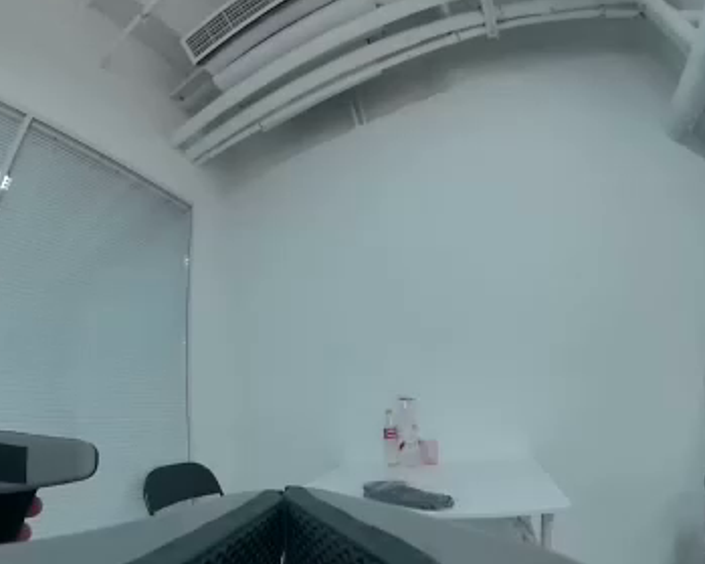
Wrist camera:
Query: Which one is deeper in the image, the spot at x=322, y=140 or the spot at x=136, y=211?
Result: The spot at x=322, y=140
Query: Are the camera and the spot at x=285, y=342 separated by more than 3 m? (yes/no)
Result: No
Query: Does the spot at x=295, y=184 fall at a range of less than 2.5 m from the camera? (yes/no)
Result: Yes
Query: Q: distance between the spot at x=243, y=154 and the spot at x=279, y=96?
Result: 0.72 m
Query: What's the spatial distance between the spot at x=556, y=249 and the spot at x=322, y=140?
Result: 1.51 m
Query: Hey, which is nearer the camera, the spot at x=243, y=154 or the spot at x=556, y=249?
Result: The spot at x=556, y=249
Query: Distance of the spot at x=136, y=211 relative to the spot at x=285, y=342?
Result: 1.17 m
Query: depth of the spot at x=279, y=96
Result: 1.74 m
